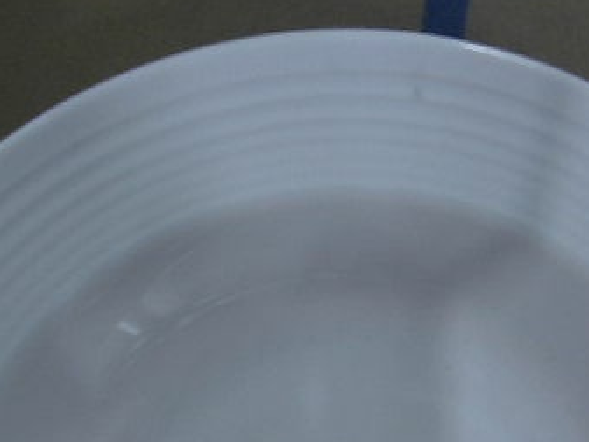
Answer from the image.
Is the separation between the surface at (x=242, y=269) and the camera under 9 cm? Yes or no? No.
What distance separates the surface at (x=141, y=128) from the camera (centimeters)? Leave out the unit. 14.6
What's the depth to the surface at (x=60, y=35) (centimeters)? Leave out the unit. 18.0
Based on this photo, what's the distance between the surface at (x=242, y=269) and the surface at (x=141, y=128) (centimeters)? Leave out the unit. 3.3
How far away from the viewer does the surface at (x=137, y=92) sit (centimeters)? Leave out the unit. 14.5
